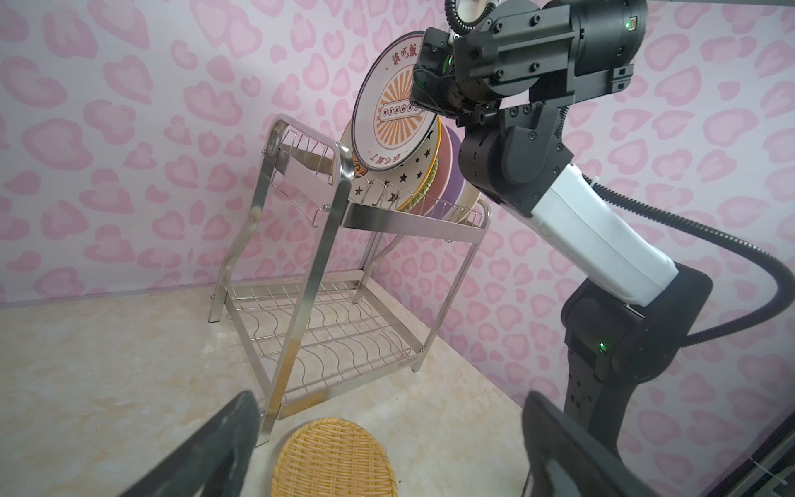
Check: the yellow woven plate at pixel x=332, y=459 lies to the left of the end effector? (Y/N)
Y.

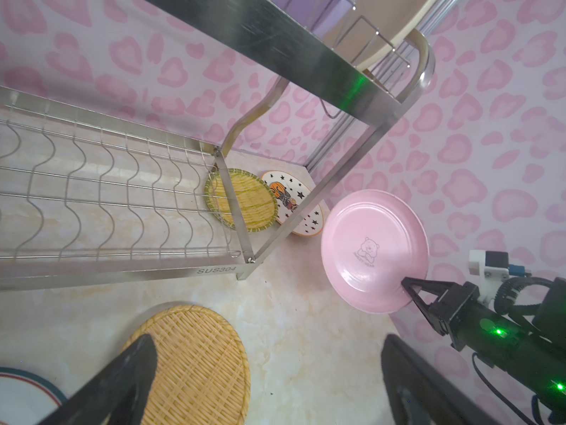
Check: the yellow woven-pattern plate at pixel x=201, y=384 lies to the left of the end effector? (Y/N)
Y.

